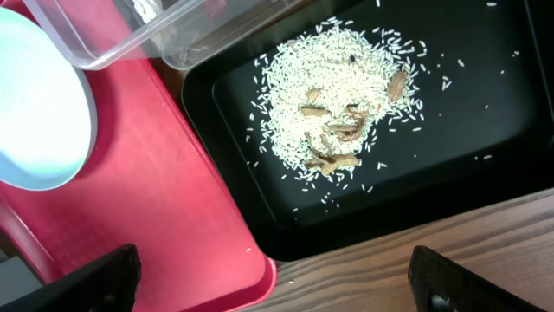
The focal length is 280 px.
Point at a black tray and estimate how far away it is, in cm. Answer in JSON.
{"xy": [437, 185], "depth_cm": 24.6}
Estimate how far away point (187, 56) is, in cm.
25.4
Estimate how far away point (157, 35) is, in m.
0.165
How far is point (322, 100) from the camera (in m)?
0.239
